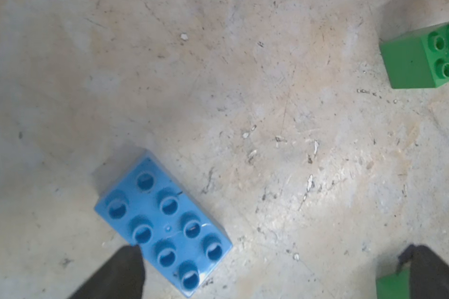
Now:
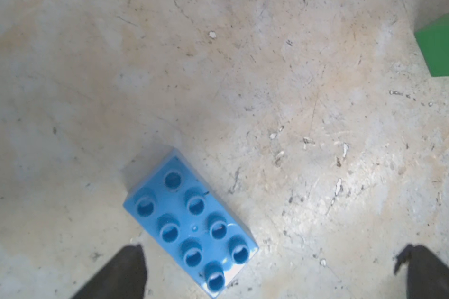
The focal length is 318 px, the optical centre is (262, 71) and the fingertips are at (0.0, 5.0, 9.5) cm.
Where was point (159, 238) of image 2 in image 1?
[132, 240]
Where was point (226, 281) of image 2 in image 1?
[201, 279]
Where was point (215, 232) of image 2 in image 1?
[189, 232]
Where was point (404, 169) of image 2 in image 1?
[371, 164]
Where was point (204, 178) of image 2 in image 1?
[177, 179]
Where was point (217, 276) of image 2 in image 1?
[192, 274]
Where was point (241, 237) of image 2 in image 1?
[215, 235]
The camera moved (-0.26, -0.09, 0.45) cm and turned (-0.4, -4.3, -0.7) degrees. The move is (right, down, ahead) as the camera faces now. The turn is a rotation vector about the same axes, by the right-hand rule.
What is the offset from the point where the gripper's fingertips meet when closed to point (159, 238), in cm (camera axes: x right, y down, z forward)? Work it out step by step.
In image 1: (132, 240)
Lens distortion: small
Without the rotation = (132, 240) rotated by (0.4, 4.3, 0.7) degrees = (158, 231)
Parallax in y = 231 - 238 = -7 px, too small to triangulate
Depth by eye ~ 14.5 cm
Right of the camera ~ -4.7 cm
Down from the camera ~ 7.1 cm
From the fingertips = (right, down, depth) - fingertips = (-4.7, 7.1, 14.5) - (0.0, 5.0, 9.5) = (-4.7, 2.1, 5.0) cm
Would closing now pinch that exact spot? no
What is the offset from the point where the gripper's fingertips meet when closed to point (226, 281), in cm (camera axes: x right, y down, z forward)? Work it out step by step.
In image 1: (201, 279)
Lens distortion: small
Without the rotation = (201, 279) rotated by (0.4, 4.3, 0.7) degrees = (223, 273)
Parallax in y = 273 - 281 = -8 px, too small to triangulate
Depth by eye ~ 15.6 cm
Right of the camera ~ -1.8 cm
Down from the camera ~ 9.6 cm
From the fingertips = (right, down, depth) - fingertips = (-1.8, 9.6, 15.6) - (0.0, 5.0, 9.5) = (-1.8, 4.6, 6.1) cm
Would closing now pinch that exact spot? no
